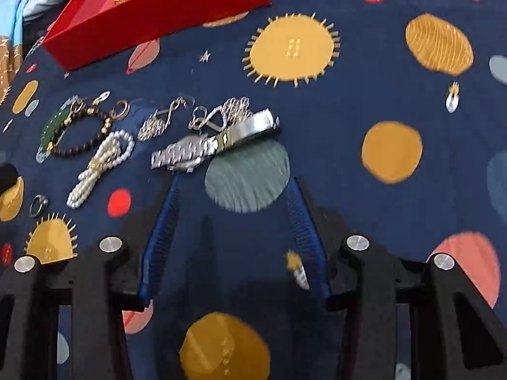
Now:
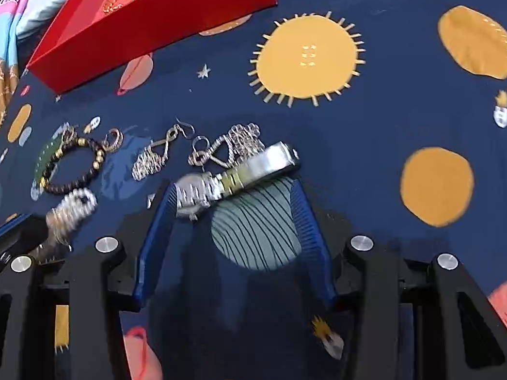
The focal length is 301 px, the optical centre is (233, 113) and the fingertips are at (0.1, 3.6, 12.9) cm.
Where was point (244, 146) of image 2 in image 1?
[236, 115]
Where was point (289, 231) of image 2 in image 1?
[269, 181]
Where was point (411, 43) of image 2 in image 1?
[380, 42]
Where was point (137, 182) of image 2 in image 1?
[142, 143]
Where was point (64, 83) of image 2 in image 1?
[73, 61]
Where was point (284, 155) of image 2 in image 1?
[268, 120]
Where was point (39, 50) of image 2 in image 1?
[52, 31]
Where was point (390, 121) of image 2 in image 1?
[356, 101]
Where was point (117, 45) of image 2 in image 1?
[125, 31]
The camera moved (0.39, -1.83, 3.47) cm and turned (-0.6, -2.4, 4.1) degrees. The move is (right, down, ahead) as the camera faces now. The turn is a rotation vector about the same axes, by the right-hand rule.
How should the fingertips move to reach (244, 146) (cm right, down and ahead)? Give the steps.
Match in image 1: (236, 115)
Lens distortion: small
With the camera's turn undone = (236, 115) rotated by (0.6, 2.4, -4.1) degrees = (249, 111)
Disparity in y = 111 - 146 = -35 px
Pixels from centre = 111 - 113 = -2 px
Depth = (focal length × move down - pixels from centre × move ahead) / disparity = (301 × (-1.83) - (-2) × 3.47) / (-35) = (-550.83 - (-6.94)) / (-35) = -543.89 / (-35) = 15.5 cm
Right of the camera = (x - centre x) × depth / focal length = (244 - 233) × 15.5 / 301 = 0.6 cm
Down from the camera = (y - centre y) × depth / focal length = (146 - 113) × 15.5 / 301 = 1.7 cm
Offset = (right, down, depth) - fingertips = (0.6, 1.7, 15.5) - (0.1, 3.6, 12.9) = (0.5, -1.9, 2.6) cm
Between the fingers? no
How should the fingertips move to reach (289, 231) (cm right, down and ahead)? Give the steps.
Match in image 1: (269, 181)
Lens distortion: too large to triangulate
Estimated depth ≈ 12.2 cm
Right of the camera ≈ 2.4 cm
Down from the camera ≈ 5.1 cm
Offset = (right, down, depth) - fingertips = (2.4, 5.1, 12.2) - (0.1, 3.6, 12.9) = (2.3, 1.5, -0.7) cm
Between the fingers? maybe
